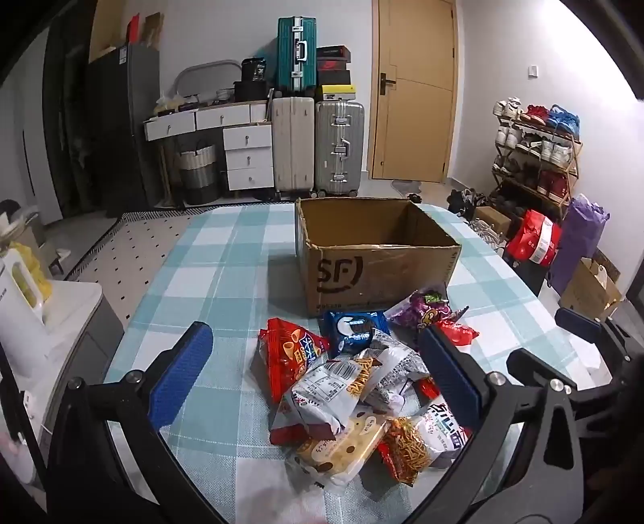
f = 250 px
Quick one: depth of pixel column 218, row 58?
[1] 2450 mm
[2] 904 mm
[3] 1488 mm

3

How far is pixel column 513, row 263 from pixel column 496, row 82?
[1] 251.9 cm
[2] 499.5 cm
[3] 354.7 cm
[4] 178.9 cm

4

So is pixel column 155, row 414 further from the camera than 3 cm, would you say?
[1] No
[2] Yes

2

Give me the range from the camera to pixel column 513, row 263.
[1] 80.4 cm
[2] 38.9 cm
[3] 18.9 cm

1

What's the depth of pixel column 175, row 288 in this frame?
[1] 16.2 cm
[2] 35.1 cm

2

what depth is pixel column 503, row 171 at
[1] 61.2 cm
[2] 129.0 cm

2

